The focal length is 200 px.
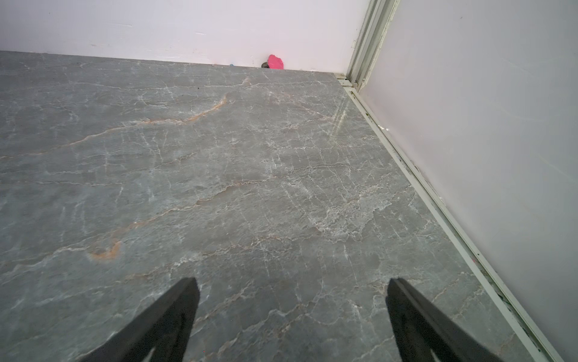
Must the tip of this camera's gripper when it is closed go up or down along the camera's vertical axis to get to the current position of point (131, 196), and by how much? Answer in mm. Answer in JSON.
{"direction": "up", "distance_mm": 33}

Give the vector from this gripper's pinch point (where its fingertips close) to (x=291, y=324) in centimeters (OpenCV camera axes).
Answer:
(0.1, 4.8, 4.9)

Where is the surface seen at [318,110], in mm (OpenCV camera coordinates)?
(46, -99, 328)

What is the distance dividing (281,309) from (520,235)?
275 millimetres

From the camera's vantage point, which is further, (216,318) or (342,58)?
(342,58)

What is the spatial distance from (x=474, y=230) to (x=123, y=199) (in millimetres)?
399

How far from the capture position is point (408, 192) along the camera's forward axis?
0.811 feet

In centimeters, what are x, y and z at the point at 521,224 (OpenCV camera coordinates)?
(25.6, 5.0, 22.3)

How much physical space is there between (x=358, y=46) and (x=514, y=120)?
0.28 meters

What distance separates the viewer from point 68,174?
0.607 ft

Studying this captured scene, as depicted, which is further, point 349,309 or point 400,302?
point 349,309

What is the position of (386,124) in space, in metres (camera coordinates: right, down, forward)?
(0.182, -0.091, 0.383)

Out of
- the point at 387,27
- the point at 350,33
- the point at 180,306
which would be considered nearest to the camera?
the point at 180,306

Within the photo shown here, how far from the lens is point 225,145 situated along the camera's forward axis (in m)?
0.24

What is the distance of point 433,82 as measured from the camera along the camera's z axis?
0.972 ft

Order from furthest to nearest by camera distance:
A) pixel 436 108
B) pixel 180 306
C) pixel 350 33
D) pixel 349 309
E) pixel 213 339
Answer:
1. pixel 350 33
2. pixel 436 108
3. pixel 349 309
4. pixel 213 339
5. pixel 180 306

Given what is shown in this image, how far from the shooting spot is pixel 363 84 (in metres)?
0.41

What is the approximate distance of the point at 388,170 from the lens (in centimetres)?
26.6

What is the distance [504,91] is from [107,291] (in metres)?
0.41

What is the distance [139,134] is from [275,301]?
220mm

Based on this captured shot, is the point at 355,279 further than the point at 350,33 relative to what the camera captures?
No

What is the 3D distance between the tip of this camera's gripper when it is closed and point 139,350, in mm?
57

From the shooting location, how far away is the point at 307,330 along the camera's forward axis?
0.472ft

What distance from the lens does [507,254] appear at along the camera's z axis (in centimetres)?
23.6

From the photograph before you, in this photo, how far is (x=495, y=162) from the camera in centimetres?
23.9

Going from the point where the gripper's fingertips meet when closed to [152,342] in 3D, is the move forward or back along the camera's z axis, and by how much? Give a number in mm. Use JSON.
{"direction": "back", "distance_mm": 28}

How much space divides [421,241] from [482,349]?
16.8 cm
